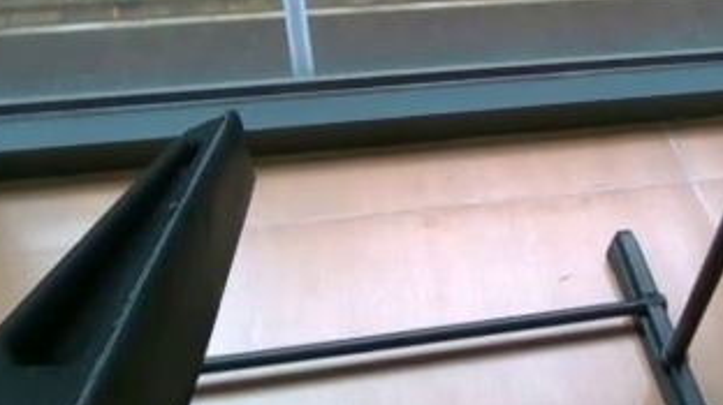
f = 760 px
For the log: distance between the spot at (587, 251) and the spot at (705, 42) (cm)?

45.9

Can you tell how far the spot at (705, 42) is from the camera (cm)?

120.7

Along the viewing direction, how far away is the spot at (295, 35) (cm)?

114.8

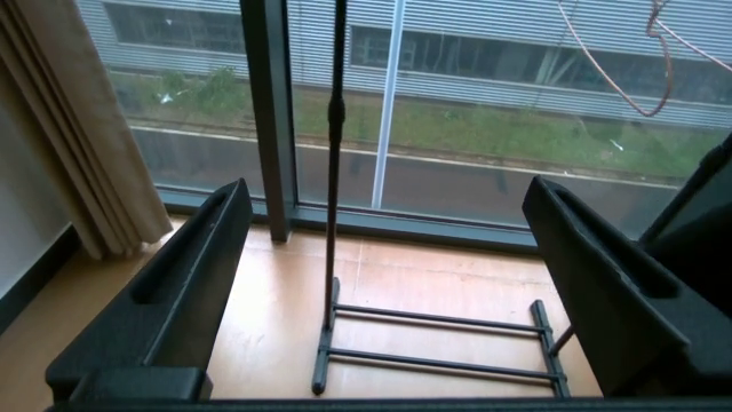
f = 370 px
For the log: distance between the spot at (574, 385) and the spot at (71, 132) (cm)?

172.8

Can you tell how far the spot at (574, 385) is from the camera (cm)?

117.1

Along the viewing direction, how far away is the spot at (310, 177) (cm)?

150.4

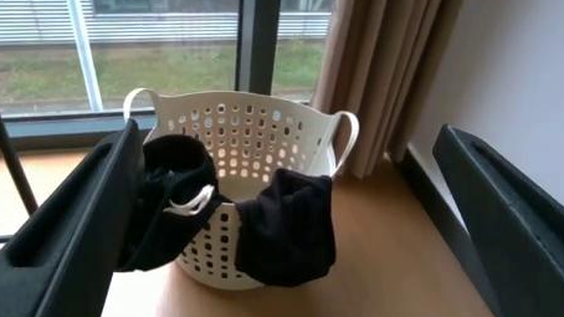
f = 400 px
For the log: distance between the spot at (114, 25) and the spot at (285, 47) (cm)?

49.3

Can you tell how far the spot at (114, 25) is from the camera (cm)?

109.2

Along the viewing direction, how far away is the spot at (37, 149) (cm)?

117.5

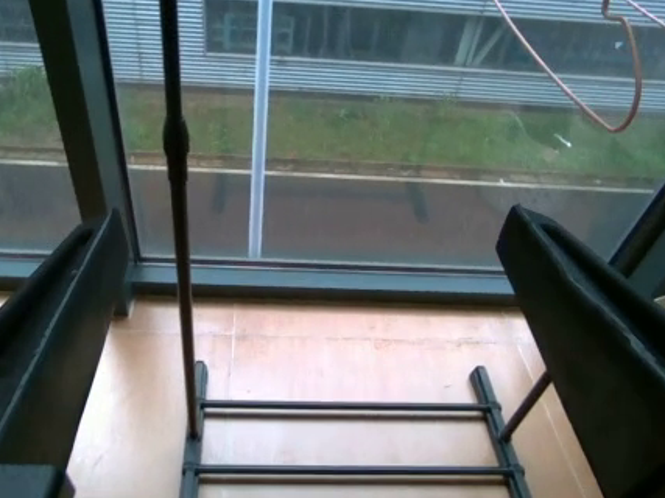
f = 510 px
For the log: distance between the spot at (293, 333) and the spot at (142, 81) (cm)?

76.5

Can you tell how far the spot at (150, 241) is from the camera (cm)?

143.4

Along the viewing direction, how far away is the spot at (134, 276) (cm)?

140.5

